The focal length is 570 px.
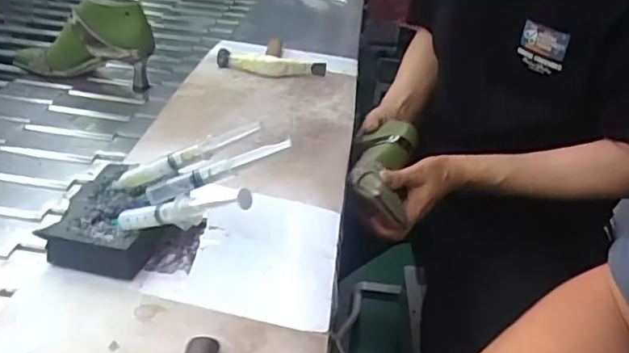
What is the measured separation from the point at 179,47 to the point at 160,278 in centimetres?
75.0

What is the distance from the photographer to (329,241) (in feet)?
1.811

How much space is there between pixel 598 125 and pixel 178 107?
1.790ft

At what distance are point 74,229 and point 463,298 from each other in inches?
21.56

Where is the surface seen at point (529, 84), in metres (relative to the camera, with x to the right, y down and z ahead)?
(0.285, -0.122, 0.761)

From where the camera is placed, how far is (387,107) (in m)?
0.934

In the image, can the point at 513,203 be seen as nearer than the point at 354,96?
Yes

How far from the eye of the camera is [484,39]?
751 mm

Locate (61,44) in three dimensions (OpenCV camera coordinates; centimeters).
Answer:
(-39.5, -20.7, 89.2)

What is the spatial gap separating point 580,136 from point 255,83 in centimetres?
45.7

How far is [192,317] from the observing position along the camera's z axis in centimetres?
45.0

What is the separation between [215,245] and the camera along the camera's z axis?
533mm

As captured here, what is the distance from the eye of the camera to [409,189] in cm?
71.3

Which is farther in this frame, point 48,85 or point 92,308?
point 48,85

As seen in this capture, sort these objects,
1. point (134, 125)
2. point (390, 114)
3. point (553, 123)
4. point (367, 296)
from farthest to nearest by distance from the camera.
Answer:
point (367, 296), point (390, 114), point (134, 125), point (553, 123)

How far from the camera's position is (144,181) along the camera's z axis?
535 mm

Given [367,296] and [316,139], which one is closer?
[316,139]

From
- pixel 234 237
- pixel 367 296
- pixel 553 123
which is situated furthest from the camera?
pixel 367 296

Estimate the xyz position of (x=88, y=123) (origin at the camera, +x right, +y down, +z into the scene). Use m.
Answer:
(-0.333, -0.077, 0.843)

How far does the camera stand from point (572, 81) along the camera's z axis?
28.37 inches

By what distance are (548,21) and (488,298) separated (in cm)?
38.5

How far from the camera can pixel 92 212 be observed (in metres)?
0.496

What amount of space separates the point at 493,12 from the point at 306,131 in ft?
0.908
